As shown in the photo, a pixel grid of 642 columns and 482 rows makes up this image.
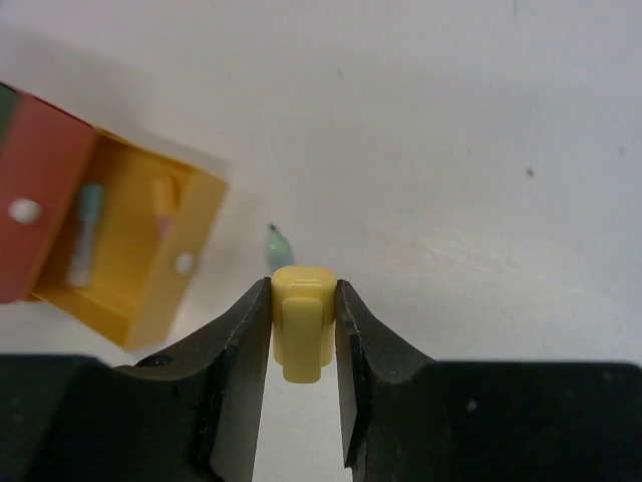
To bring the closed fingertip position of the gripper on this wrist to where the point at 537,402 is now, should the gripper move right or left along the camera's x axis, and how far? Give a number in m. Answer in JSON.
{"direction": "right", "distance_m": 0.024}

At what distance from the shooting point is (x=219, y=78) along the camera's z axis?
1.467ft

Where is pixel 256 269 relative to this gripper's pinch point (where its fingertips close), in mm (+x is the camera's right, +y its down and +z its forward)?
(-61, 7, 260)

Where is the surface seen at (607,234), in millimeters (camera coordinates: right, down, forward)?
(245, -11, 333)

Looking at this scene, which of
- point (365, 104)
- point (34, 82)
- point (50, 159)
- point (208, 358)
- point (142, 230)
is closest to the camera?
point (208, 358)

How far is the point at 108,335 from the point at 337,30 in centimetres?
39.1

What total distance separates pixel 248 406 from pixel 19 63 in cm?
65.1

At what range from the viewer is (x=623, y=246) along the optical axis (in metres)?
0.33

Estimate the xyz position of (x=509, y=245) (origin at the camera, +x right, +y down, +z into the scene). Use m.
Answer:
(0.169, -0.001, 0.352)

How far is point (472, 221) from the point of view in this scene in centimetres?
36.2

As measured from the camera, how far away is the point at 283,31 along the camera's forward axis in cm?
43.4

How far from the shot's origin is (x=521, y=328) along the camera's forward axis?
1.121 feet

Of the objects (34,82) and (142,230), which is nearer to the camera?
(142,230)

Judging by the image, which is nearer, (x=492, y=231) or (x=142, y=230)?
(x=492, y=231)

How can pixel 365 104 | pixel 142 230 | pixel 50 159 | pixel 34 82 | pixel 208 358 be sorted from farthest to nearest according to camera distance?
1. pixel 34 82
2. pixel 142 230
3. pixel 365 104
4. pixel 50 159
5. pixel 208 358

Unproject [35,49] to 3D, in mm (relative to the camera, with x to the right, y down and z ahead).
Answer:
(-386, -266, 524)

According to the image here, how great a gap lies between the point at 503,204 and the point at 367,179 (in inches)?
5.03

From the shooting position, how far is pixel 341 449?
36.7 centimetres

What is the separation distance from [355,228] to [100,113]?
35.5 cm

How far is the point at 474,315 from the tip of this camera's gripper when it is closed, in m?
0.25

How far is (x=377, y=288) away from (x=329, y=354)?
232 millimetres

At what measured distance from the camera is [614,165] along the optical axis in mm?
338

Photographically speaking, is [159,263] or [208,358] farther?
[159,263]

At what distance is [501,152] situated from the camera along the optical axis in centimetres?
36.2

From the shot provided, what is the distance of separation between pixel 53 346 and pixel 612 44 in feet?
2.18

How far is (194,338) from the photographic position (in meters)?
0.09

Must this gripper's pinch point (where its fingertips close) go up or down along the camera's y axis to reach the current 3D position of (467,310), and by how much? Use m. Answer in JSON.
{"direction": "down", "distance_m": 0.041}
